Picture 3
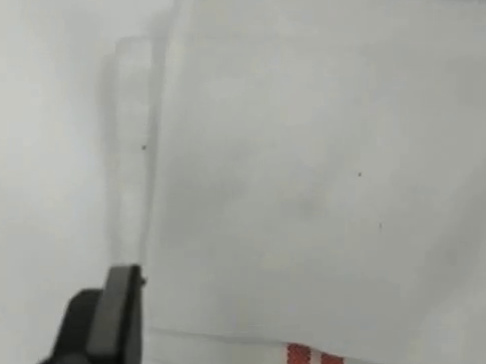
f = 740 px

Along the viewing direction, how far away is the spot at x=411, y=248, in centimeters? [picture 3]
The camera is 30.0 centimeters from the spot at x=411, y=248.
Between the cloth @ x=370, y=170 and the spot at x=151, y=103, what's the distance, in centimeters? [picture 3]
The distance is about 9.2 centimeters.
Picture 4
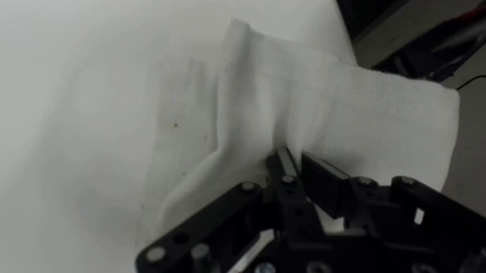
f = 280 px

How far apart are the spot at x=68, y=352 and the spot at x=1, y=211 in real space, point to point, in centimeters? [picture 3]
The distance is about 21.5 centimeters.
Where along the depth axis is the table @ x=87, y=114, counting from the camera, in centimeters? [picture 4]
Its depth is about 18.9 centimeters.
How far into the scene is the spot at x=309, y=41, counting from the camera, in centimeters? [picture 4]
17.3 centimeters, roughly.
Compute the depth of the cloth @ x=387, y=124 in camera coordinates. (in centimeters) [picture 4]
I'd estimate 16.3 centimeters.
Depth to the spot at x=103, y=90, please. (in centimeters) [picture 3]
Roughly 30.0 centimeters from the viewpoint.
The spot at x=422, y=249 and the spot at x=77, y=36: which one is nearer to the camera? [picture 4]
The spot at x=422, y=249 is closest.
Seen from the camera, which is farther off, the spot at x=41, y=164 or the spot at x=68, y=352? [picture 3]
The more distant is the spot at x=41, y=164.
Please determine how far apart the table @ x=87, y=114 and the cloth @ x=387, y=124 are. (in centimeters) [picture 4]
That's roughly 19.2 centimeters.
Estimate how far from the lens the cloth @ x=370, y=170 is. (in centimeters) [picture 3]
I'd say 29.8 centimeters.
